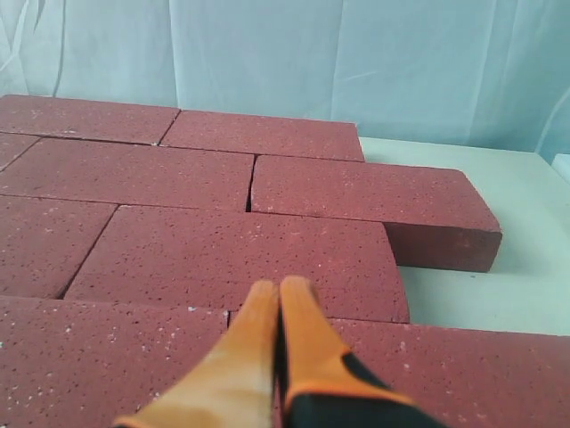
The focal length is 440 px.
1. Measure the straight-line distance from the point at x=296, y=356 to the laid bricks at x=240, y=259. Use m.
~0.264 m.
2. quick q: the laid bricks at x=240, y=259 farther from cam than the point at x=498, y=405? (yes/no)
Yes.
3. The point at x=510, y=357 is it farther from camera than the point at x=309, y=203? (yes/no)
No.
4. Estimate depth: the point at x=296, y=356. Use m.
~0.080 m.
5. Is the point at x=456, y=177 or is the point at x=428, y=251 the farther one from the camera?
The point at x=456, y=177.
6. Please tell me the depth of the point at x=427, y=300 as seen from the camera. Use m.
~0.386 m.
